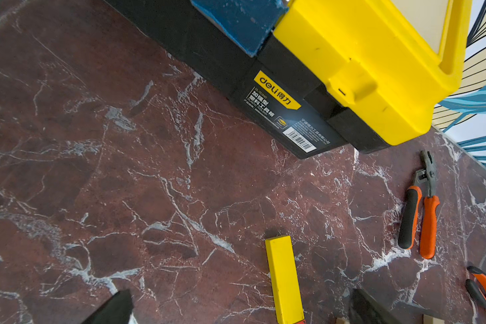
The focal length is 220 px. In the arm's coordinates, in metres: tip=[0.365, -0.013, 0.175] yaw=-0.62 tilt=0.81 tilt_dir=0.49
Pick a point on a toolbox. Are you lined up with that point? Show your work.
Toolbox: pixel (352, 42)
Going straight down, the gripper lands at: (175, 259)
Error right in the image ≈ 0.083 m
Error up in the image ≈ 0.145 m
Image right, in the arm's axes = (cos(yaw), sin(yaw)) = (cos(-0.62), sin(-0.62)) = (0.814, -0.581)
Image up, in the arm's axes = (-sin(yaw), cos(yaw)) = (0.581, 0.814)
Move = error right × image right + error up × image up = 0.083 × (0.814, -0.581) + 0.145 × (0.581, 0.814) = (0.152, 0.070) m
Target = tip + move = (0.365, -0.013) + (0.152, 0.070) = (0.517, 0.057) m
Length of the move = √(0.152² + 0.070²) = 0.167 m
Lined up (within 0.02 m)? 0.167 ≥ 0.02, so no
